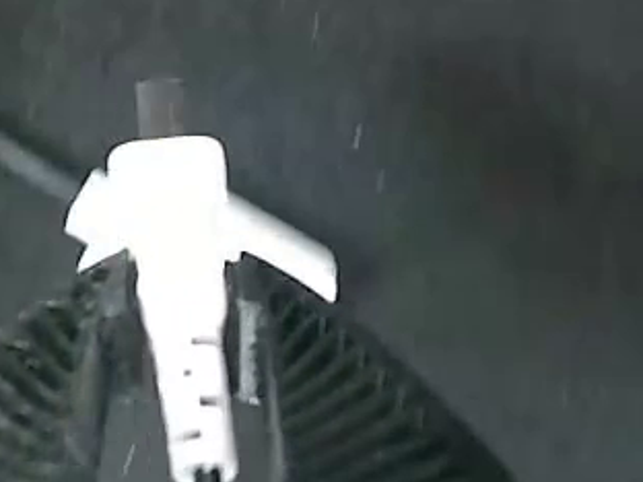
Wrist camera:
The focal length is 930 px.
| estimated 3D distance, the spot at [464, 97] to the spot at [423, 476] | 4.7 inches |
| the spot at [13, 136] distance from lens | 7.7 inches |
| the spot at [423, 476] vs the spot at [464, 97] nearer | the spot at [423, 476] |
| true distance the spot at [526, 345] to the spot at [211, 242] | 4.5 inches |
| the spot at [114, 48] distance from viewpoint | 7.5 inches |
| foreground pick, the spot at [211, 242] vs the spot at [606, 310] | the spot at [211, 242] |
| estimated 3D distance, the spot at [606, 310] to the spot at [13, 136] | 5.3 inches |
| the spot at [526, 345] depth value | 8.6 inches |
